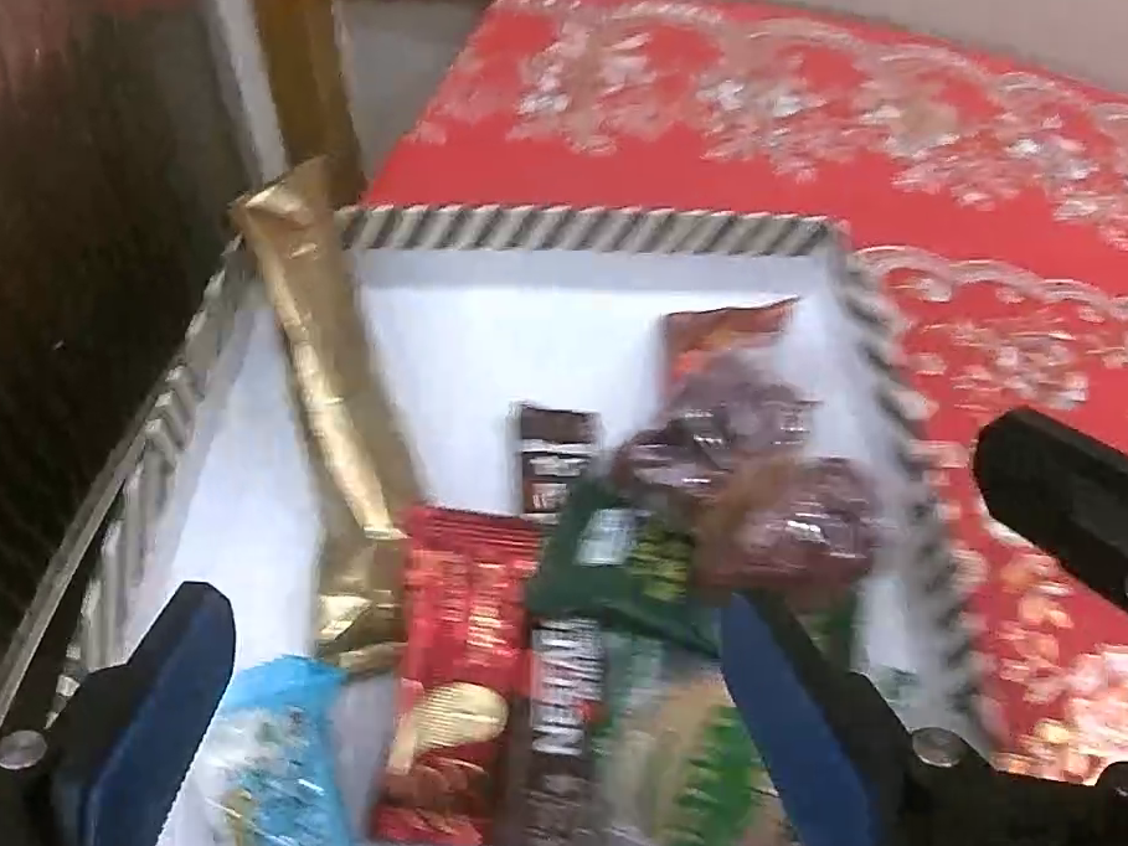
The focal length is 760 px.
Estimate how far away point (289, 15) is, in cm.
55.9
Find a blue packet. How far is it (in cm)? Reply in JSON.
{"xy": [283, 837], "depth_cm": 14.5}
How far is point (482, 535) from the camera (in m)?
0.194
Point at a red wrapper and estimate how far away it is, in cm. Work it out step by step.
Location: (469, 563)
Opposite edges: (398, 672), (520, 689)
Size in pixels = sqrt((520 - 398)^2 + (689 - 672)^2) = 123 px
True size: about 3.0 cm
Distance = focal length * true size / size in pixels = 760 * 3.0 / 123 = 18.5 cm
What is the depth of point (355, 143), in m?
0.708
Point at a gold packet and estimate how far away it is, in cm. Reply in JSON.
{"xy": [353, 439], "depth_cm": 20.5}
